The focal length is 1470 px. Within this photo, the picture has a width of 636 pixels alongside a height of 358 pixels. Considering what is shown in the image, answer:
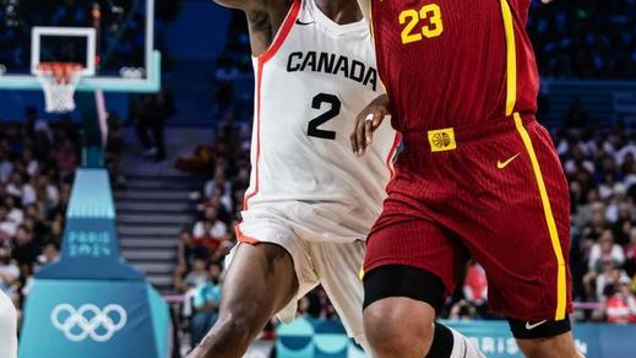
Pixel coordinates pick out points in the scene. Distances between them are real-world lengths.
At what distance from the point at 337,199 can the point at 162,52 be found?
22.6 metres

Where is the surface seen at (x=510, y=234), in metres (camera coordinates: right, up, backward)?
(0.64, -0.19, -4.85)

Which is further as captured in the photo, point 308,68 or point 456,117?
point 308,68

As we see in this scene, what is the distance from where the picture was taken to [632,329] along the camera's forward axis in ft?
59.0

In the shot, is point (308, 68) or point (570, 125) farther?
point (570, 125)

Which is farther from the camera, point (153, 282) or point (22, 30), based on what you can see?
point (153, 282)

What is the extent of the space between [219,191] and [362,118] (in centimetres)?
1663

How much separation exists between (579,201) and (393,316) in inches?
690

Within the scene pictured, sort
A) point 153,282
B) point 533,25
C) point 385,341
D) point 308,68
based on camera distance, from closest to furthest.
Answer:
1. point 385,341
2. point 308,68
3. point 153,282
4. point 533,25

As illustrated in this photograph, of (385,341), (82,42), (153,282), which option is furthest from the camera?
(153,282)

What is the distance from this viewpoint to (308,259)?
19.2 feet

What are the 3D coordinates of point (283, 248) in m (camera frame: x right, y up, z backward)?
(-0.13, -0.27, -5.73)

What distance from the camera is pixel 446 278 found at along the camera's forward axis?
193 inches

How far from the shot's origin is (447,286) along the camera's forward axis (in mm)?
4922

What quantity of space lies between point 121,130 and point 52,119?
1.78 metres

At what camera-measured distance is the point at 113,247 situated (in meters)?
16.8

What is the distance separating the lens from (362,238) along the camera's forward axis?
5908mm

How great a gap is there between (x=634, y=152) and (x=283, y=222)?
18.8 m

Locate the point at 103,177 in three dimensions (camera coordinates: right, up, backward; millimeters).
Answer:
(-2469, 26, -17178)

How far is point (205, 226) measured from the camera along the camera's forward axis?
20961 millimetres

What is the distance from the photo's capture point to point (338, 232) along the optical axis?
582cm

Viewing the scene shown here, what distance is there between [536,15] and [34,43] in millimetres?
14625

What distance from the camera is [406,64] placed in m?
4.96
